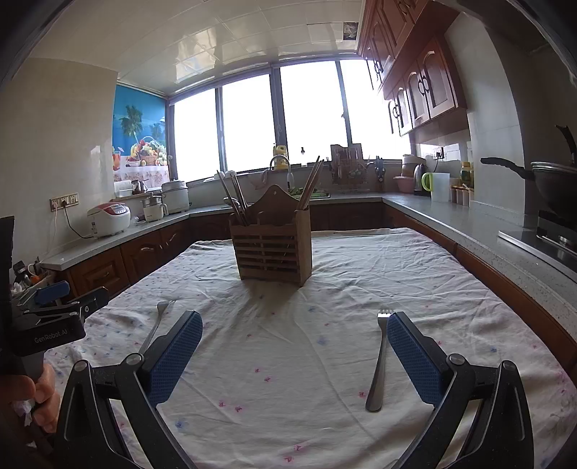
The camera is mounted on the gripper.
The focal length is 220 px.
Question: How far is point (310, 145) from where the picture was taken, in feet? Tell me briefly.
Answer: 6.6ft, roughly.

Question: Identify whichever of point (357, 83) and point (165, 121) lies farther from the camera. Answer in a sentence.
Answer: That would be point (165, 121).

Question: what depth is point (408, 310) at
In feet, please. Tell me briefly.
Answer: Maybe 0.9ft.

